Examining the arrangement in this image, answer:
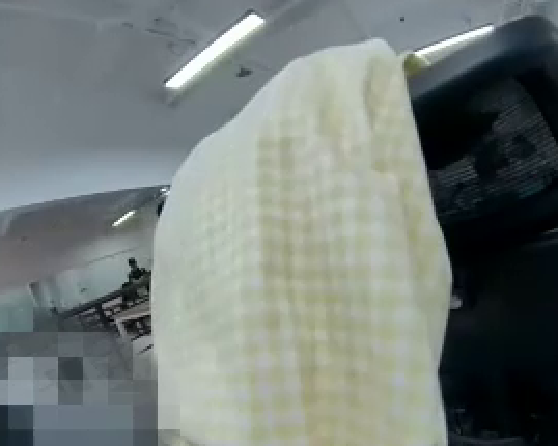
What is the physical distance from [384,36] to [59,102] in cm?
446.8

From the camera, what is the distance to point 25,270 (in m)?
4.978

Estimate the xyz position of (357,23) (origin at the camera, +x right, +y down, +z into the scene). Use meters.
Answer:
(1.042, -2.816, 4.113)

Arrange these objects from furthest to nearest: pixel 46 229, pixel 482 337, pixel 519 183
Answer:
pixel 46 229 > pixel 482 337 > pixel 519 183

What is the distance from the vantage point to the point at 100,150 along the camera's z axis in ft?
11.685

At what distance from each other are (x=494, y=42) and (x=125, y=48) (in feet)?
13.586

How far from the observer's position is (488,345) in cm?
26.8

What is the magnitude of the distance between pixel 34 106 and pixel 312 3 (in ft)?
10.848

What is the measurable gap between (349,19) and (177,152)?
2974 mm

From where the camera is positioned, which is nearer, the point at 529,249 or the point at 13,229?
the point at 529,249

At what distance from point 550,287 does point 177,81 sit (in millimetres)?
3532

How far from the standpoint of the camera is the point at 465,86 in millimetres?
118

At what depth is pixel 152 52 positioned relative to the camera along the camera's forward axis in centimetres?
353.7

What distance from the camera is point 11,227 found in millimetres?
4878

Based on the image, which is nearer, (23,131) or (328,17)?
(23,131)

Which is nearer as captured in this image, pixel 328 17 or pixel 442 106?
pixel 442 106

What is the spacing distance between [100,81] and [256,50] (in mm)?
1998

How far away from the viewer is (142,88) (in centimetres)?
403.6

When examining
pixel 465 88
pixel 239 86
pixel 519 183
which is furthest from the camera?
pixel 239 86

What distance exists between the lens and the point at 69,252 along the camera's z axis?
568.9 cm

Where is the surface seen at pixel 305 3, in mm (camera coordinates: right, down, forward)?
(285, -2627, 3490)

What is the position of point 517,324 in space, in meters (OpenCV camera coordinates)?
(0.219, 0.083, 0.230)

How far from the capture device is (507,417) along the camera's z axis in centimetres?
34.3
